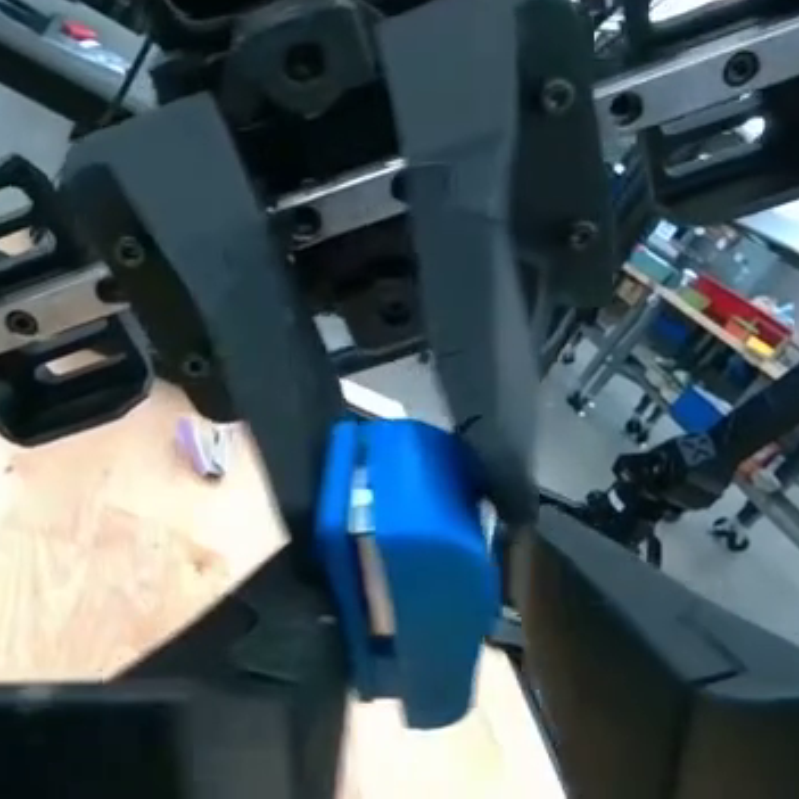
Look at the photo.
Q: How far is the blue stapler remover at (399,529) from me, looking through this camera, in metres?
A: approximately 0.070 metres
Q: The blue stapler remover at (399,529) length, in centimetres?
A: approximately 3.6 centimetres
